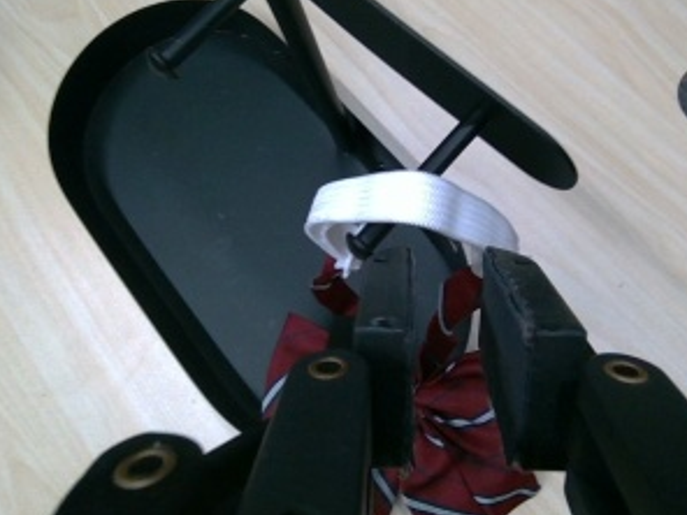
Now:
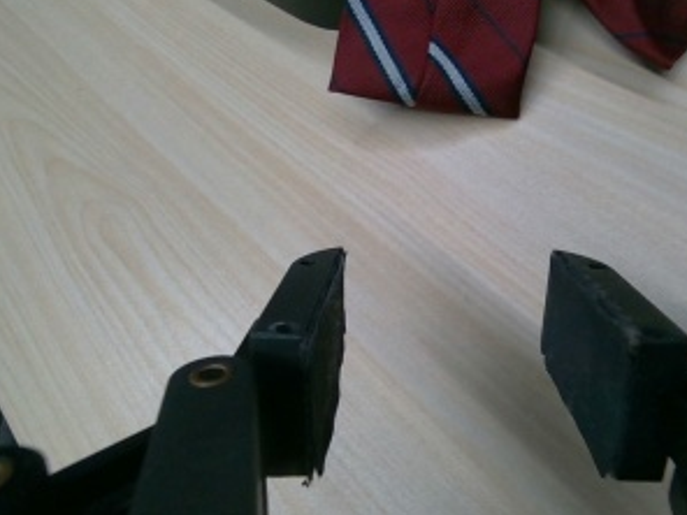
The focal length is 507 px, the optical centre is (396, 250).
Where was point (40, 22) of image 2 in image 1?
[3, 293]
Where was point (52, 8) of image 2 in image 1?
[15, 281]
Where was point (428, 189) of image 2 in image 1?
out of view
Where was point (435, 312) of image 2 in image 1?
out of view
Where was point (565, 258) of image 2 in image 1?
on the gripper
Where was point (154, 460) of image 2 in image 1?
on the gripper
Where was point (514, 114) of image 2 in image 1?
out of view
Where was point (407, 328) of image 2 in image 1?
out of view
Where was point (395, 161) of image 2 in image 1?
out of view
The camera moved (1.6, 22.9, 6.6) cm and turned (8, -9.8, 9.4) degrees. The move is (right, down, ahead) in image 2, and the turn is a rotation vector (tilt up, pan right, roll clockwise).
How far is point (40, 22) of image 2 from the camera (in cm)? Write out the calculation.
In image 1: (3, 293)
Lens distortion: small
Corrected for the turn = (3, 293) rotated by (-8, 9.8, -9.4) degrees = (134, 410)
Disparity in y = 410 − 22 = 388 px
Pixels from centre = 410 − 250 = 160 px
Depth = (focal length × move down − pixels from centre × move ahead) ÷ disparity = (507 × 22.9 − 160 × 6.6) ÷ 388 = (11610.3 − 1056) ÷ 388 = 10554.3 ÷ 388 = 27.2 cm
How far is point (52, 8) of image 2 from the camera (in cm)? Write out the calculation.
In image 1: (15, 281)
Lens distortion: small
Corrected for the turn = (15, 281) rotated by (-8, 9.8, -9.4) degrees = (143, 397)
Disparity in y = 397 − 8 = 389 px
Pixels from centre = 397 − 250 = 147 px
Depth = (focal length × move down − pixels from centre × move ahead) ÷ disparity = (507 × 22.9 − 147 × 6.6) ÷ 389 = (11610.3 − 970.2) ÷ 389 = 10640.1 ÷ 389 = 27.4 cm
